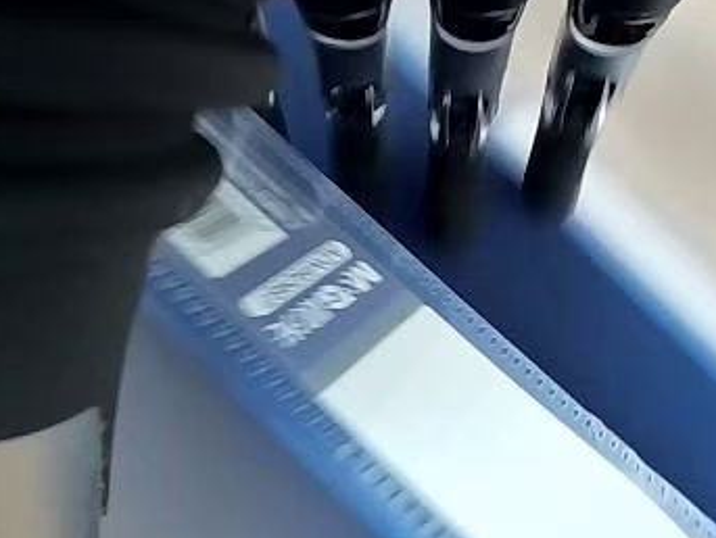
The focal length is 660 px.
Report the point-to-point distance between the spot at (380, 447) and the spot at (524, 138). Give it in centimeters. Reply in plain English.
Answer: About 9.7 centimetres, straight-line.
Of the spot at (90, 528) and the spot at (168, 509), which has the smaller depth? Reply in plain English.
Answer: Should be the spot at (90, 528).
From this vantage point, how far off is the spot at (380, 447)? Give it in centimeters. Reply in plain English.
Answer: Around 9.5 centimetres.
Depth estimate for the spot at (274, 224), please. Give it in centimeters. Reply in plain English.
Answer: It's about 10.7 centimetres away.
